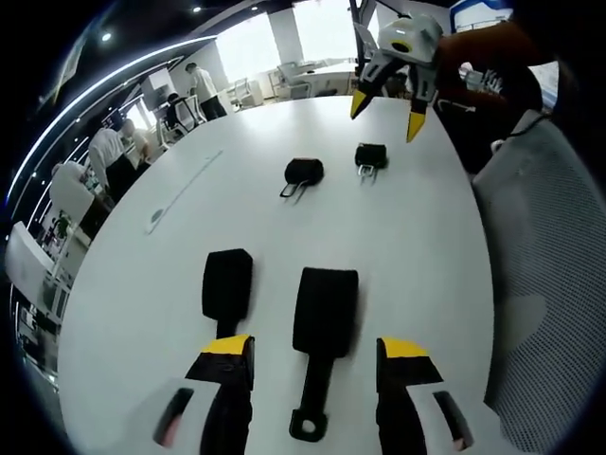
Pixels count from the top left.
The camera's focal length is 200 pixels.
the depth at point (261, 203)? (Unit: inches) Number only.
11.5

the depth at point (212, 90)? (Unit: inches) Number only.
89.4

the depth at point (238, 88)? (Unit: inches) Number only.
117.0

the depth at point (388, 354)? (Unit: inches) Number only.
3.3

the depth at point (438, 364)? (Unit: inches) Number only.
5.1

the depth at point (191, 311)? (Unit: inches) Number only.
8.0

